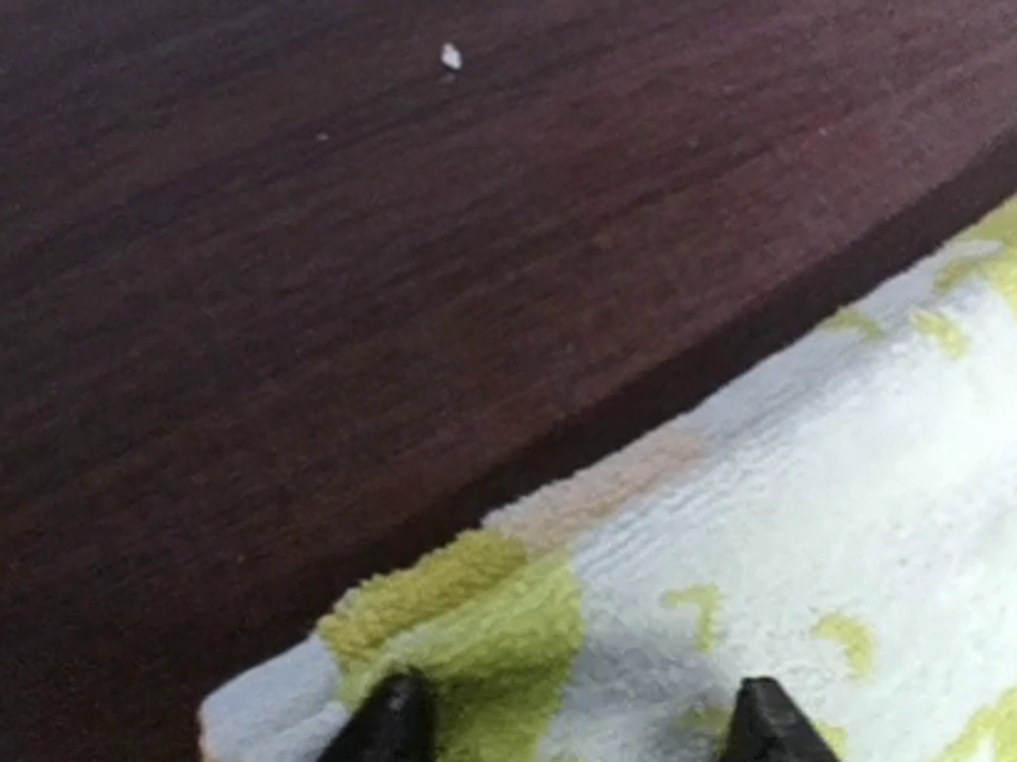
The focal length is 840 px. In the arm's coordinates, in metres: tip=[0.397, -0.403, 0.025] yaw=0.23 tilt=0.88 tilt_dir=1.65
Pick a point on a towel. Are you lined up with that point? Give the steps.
Towel: pixel (1013, 522)
Spot straight below the gripper: (578, 718)
Gap right in the image ≈ 0.065 m
Gap up in the image ≈ 0.023 m
Image right, in the arm's axes = (cos(yaw), sin(yaw)) = (cos(0.23), sin(0.23)) = (0.974, 0.228)
Image up, in the arm's axes = (-sin(yaw), cos(yaw)) = (-0.228, 0.974)
Move = gap right × image right + gap up × image up = 0.065 × (0.974, 0.228) + 0.023 × (-0.228, 0.974) = (0.058, 0.037) m
Goal = tip + move = (0.397, -0.403) + (0.058, 0.037) = (0.455, -0.366) m
Distance to move = √(0.058² + 0.037²) = 0.069 m
Lined up (within 0.02 m)? 0.069 ≥ 0.02, so no
